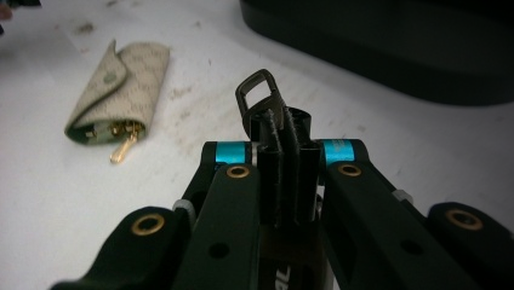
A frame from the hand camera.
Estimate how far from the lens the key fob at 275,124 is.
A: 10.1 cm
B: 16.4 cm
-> A: 10.1 cm
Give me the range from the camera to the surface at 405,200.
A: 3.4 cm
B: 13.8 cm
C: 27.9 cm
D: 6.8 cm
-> D: 6.8 cm
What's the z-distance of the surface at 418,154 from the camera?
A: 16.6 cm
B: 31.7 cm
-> A: 16.6 cm
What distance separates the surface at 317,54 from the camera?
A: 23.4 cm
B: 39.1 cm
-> A: 23.4 cm
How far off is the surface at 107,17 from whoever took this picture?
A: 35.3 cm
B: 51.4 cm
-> A: 35.3 cm
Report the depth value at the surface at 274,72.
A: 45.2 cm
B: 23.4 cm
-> B: 23.4 cm
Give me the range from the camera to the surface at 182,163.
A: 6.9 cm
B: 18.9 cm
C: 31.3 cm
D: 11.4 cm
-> B: 18.9 cm
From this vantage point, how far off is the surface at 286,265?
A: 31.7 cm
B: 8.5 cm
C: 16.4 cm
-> B: 8.5 cm
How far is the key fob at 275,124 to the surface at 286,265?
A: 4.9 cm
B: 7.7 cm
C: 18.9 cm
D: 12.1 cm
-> A: 4.9 cm
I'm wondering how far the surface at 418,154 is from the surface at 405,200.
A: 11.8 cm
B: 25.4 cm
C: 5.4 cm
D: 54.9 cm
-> A: 11.8 cm
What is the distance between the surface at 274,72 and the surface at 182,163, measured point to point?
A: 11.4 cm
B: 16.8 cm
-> A: 11.4 cm
